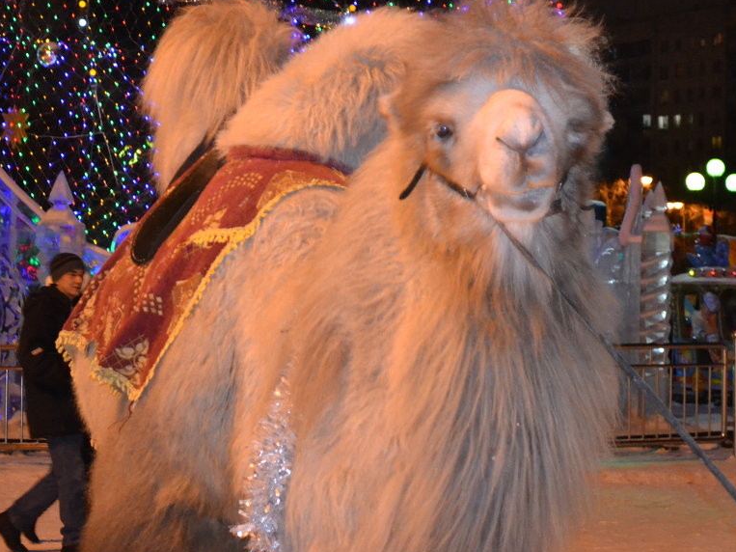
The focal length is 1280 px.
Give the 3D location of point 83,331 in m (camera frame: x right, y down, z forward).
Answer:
(-0.87, 0.17, 3.88)

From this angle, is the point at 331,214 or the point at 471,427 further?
the point at 331,214

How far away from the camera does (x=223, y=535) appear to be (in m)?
3.06

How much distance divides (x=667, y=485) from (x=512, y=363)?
24.9 ft

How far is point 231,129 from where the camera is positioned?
3.59 metres

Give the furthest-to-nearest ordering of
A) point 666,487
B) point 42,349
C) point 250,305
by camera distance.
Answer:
point 666,487 > point 42,349 > point 250,305

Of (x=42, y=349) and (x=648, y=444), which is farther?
(x=648, y=444)

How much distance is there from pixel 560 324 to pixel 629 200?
38.6 feet

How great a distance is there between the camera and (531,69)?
2523 millimetres

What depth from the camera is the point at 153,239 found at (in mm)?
3604

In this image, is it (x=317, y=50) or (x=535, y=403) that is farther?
(x=317, y=50)

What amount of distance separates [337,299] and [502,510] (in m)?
0.56

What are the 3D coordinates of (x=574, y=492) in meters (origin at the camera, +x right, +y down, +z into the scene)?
(0.43, 0.45, 2.68)

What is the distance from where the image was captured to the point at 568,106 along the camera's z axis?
2538 mm

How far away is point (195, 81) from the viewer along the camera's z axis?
3974 mm

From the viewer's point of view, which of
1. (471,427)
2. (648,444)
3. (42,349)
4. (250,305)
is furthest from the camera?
(648,444)

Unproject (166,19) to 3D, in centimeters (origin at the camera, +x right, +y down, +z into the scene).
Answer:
(-174, -221, 1099)

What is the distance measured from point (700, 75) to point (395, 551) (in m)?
81.9

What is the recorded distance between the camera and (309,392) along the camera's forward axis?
2772mm

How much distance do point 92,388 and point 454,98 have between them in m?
1.74

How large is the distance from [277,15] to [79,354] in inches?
50.6

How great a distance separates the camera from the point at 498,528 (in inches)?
102

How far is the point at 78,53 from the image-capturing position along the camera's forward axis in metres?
11.2
